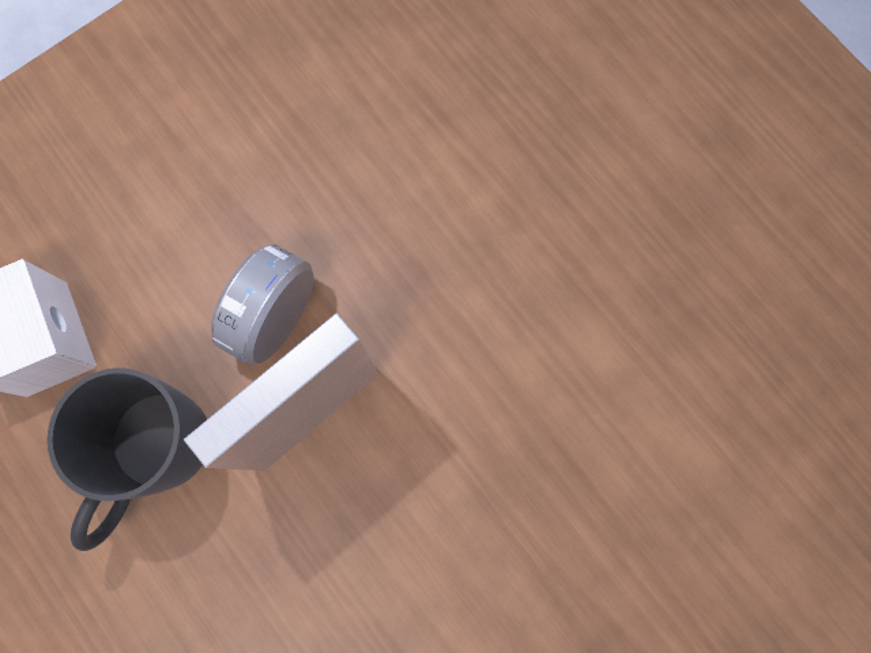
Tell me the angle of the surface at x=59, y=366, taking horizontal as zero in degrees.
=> 90
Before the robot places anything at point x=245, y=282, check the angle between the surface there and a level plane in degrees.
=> 5
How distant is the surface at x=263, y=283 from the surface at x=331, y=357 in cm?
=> 10.4
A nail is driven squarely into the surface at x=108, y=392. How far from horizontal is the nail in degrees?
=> 3
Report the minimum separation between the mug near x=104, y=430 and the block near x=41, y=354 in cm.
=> 3.6
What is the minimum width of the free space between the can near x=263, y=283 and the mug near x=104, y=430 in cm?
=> 4.0
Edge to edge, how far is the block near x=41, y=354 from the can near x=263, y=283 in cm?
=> 10.3
